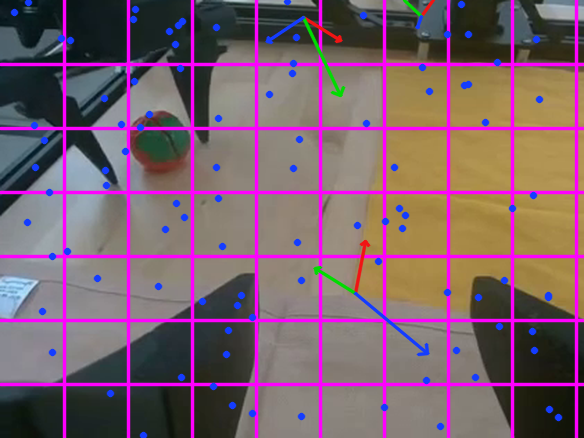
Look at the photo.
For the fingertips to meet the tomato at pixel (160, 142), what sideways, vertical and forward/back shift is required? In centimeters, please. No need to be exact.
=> Left: 13 centimetres, then up: 0 centimetres, then forward: 24 centimetres.
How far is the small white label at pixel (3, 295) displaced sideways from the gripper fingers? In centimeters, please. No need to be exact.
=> Left: 20 centimetres.
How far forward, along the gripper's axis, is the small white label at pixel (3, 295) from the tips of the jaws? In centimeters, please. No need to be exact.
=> 14 centimetres.
